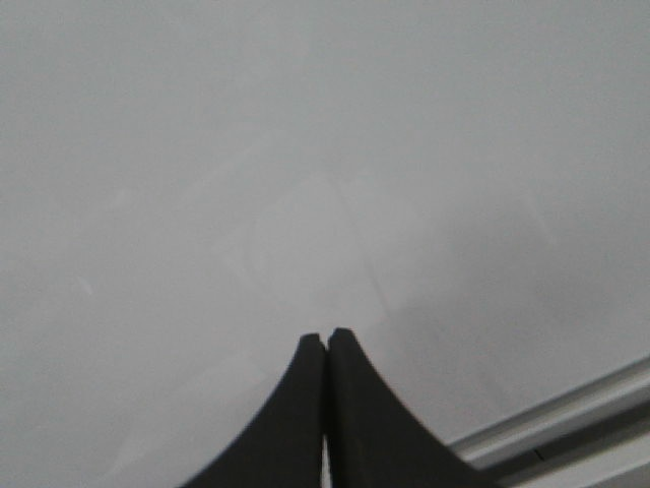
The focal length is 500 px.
Prompt: Which is nearest the camera out of point (361, 422) and point (583, 405)?
Response: point (361, 422)

Prompt: Check which of point (478, 463) and point (297, 418) is farther from the camera.
Response: point (478, 463)

Prompt: Going by depth from the camera, is point (277, 429) the nearer one relative to point (316, 341)? Return a boolean.
Response: True

Prompt: Give me the range from the camera to point (438, 432). Answer in inches. Round it. Just the number.
Response: 10

Prompt: Point (277, 429) is how far from point (478, 463)? Answer in inches. Round it. Just the number.
Response: 9

